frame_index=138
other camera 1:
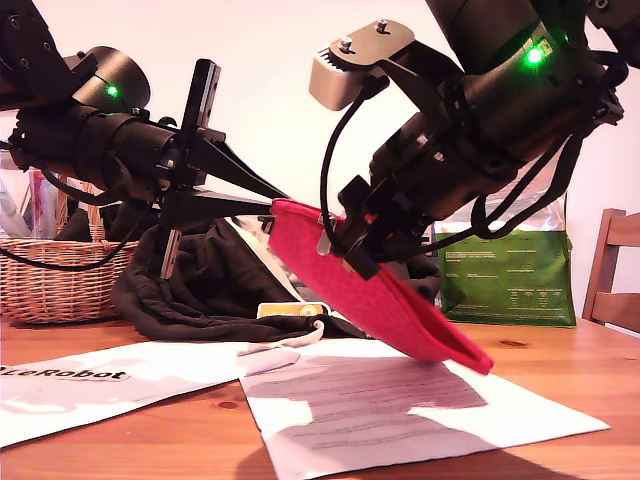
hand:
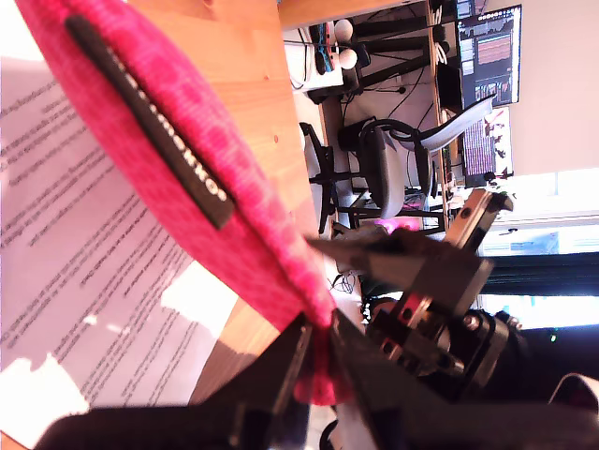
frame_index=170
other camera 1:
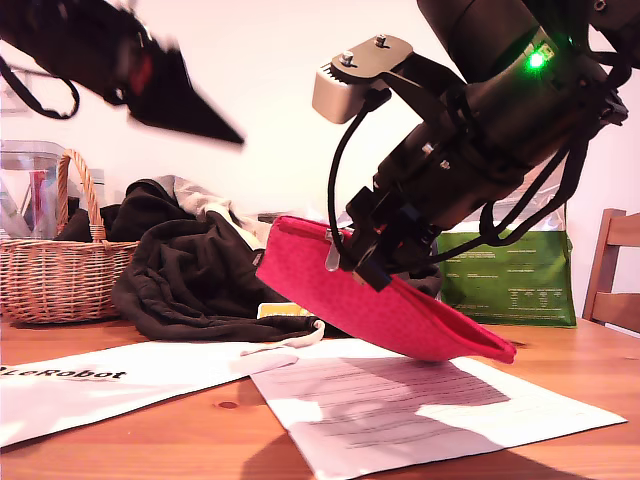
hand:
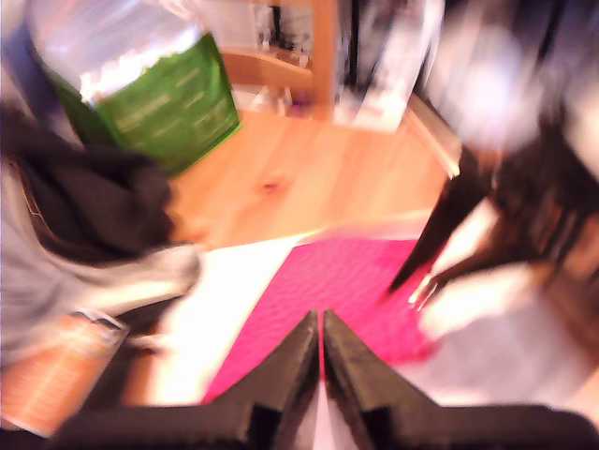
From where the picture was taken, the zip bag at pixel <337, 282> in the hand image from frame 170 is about 34.3 centimetres away.
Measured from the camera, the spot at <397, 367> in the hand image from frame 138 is 9.3 centimetres away.
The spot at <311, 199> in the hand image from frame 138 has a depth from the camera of 53.5 centimetres.
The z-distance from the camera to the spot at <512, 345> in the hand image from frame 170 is 32.5 centimetres.
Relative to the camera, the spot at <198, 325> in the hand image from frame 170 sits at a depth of 37.6 centimetres.
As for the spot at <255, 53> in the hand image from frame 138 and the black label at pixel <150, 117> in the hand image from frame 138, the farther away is the spot at <255, 53> in the hand image from frame 138.
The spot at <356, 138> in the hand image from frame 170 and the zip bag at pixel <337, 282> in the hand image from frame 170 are 25.0 centimetres apart.
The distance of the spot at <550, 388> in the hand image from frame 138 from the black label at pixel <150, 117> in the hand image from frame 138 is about 22.7 centimetres.
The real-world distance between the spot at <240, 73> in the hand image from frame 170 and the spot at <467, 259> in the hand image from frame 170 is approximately 57.2 centimetres.
